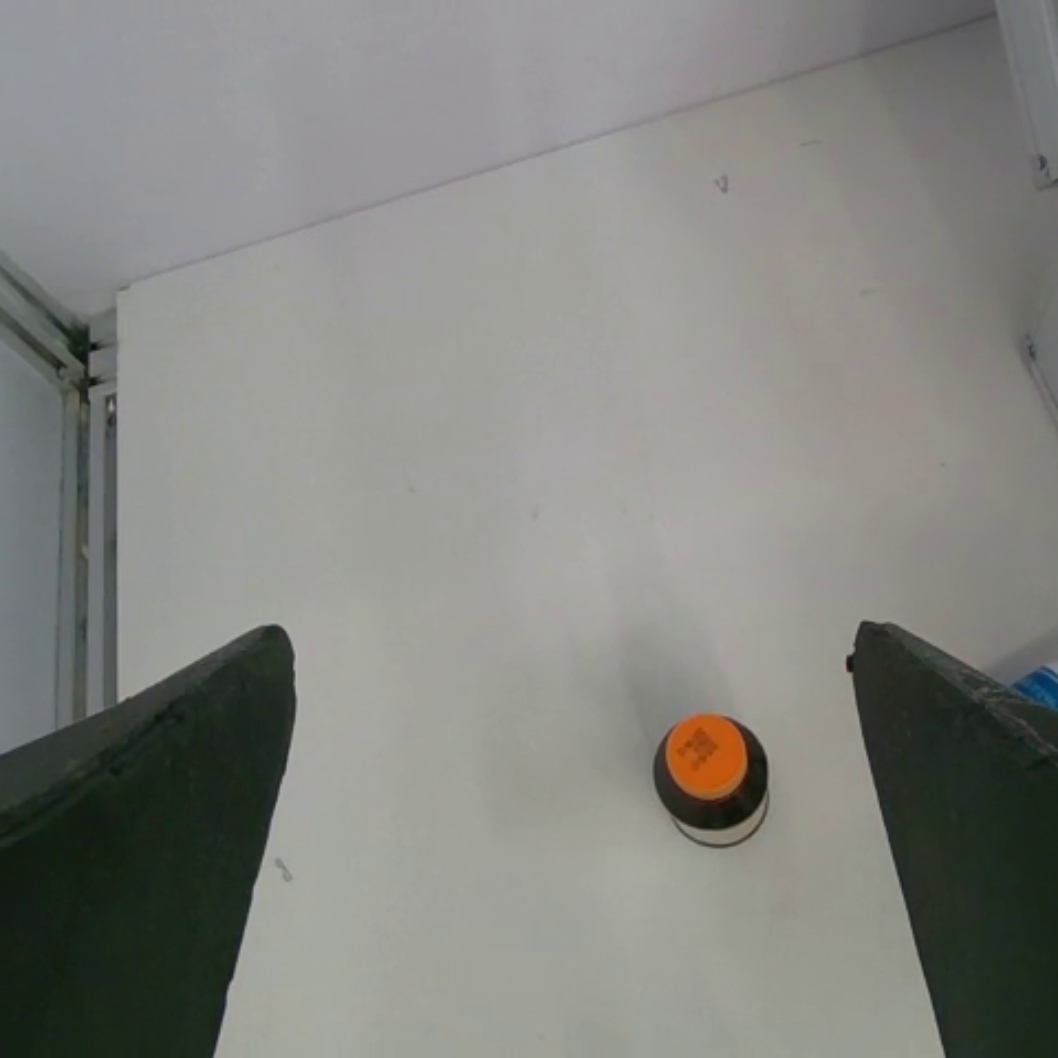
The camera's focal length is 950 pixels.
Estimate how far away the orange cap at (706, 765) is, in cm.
32.8
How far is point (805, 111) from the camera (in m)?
0.588
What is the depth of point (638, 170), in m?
0.591
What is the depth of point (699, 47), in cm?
56.9
